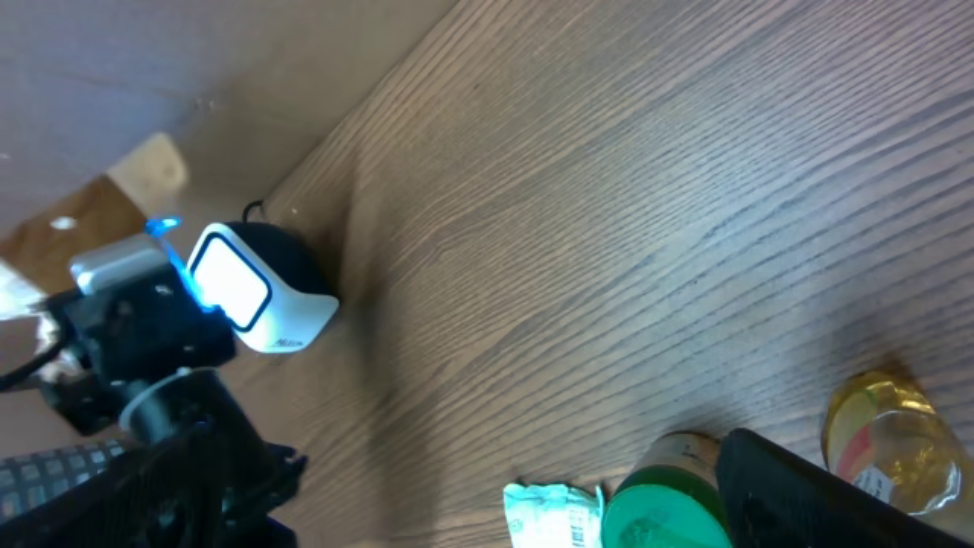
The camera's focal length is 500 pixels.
<question>Could you estimate how far the bottle at pixel 894,451 is from the fingertips of the gripper (inches)? Tell me briefly.</question>
<answer>Measured from the fingertips, the bottle at pixel 894,451 is 7.9 in away.</answer>
